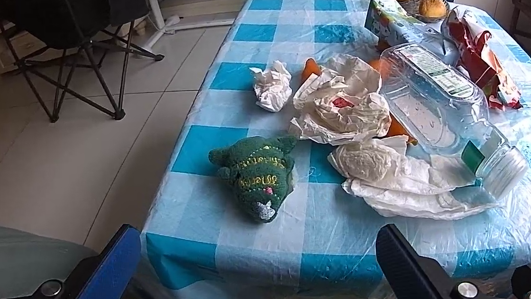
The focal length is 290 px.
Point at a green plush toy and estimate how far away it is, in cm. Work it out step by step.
Location: (258, 169)
Edge pixels: (252, 136), (253, 219)
Size in the image = sqrt((253 - 252)^2 + (219 - 136)^2) = 83 px
True size: about 5.9 cm
Distance from the camera = focal length * true size / size in the image = 290 * 5.9 / 83 = 20.6 cm
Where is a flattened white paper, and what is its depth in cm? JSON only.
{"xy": [410, 188], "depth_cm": 18.2}
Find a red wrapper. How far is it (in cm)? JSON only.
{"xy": [481, 60], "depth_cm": 21.4}
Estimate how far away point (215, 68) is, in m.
0.34
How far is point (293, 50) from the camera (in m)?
0.35
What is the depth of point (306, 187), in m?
0.21
